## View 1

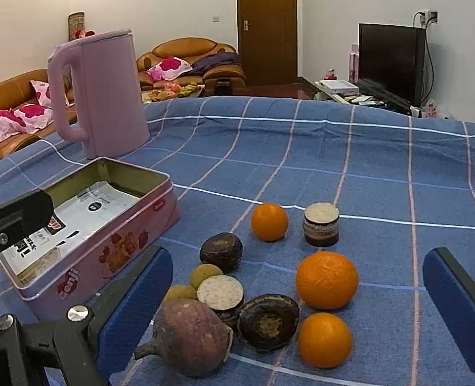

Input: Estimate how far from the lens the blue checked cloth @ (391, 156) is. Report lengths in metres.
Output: 0.38 metres
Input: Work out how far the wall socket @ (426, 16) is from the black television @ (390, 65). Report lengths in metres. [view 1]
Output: 0.40 metres
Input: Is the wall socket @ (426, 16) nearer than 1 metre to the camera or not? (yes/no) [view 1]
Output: no
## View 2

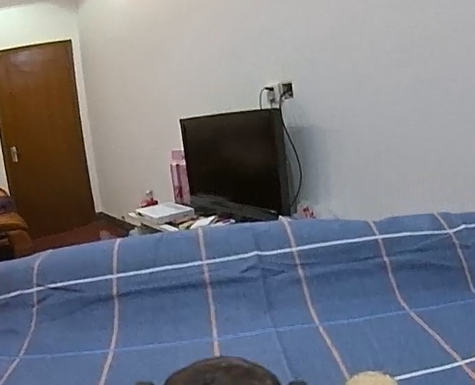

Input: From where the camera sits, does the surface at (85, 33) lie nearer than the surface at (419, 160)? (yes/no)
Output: no
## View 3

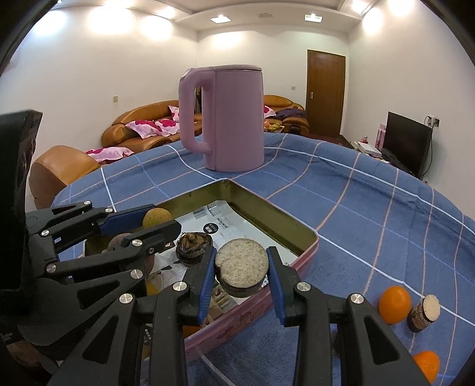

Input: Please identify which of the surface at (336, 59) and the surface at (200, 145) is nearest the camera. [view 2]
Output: the surface at (336, 59)
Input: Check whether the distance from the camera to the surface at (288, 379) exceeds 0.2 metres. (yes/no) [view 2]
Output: yes
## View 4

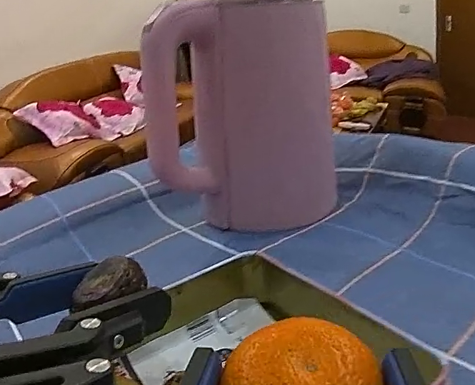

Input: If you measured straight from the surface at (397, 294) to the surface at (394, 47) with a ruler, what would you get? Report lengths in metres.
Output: 3.82 metres
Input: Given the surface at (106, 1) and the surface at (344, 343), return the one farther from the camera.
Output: the surface at (106, 1)
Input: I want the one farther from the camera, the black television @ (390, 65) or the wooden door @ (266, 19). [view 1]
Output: the wooden door
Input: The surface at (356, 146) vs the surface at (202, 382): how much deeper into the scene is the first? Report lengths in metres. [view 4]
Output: 0.37 metres
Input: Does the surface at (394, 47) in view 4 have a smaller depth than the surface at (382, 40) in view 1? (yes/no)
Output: no
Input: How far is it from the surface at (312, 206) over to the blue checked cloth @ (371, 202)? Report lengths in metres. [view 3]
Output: 0.12 metres
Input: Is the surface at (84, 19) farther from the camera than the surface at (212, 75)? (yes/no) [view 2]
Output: yes
